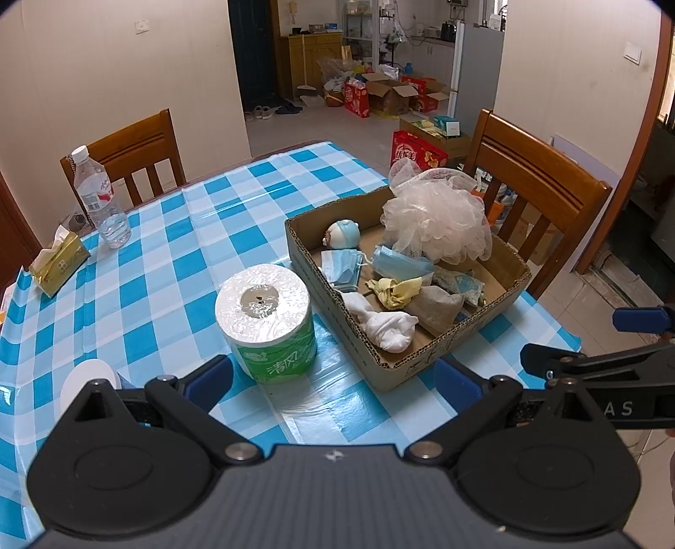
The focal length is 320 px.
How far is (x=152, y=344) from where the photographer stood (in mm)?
379

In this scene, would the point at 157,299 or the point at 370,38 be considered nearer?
the point at 157,299

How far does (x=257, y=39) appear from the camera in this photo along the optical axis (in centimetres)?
285.5

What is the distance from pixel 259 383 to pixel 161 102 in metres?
1.987

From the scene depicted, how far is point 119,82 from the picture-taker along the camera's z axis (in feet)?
4.141

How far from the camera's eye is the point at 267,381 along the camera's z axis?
1.097ft

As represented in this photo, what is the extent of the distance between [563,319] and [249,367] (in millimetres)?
1511

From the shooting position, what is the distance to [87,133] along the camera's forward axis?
133.3 centimetres

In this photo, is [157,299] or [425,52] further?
[425,52]

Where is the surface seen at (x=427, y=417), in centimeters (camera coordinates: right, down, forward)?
(10.2, 14.8, 31.4)

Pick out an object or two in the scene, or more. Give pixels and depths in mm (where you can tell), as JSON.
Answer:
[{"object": "blue checked tablecloth", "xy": [169, 270], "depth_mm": 471}, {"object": "tissue pack", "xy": [57, 264]}, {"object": "white rolled sock", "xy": [390, 327], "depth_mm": 346}, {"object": "water bottle", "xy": [99, 199]}, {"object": "white mesh bath pouf", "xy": [439, 224]}, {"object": "shallow cardboard box", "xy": [426, 363]}]

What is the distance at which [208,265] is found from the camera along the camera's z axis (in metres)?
0.475

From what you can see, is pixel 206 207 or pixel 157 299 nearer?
pixel 157 299

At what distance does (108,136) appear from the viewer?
0.691 m

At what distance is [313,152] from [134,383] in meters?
0.626

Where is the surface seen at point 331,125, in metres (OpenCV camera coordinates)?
(-0.028, -1.483, 2.715)

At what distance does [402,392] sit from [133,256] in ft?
1.679

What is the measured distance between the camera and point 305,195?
0.594 meters
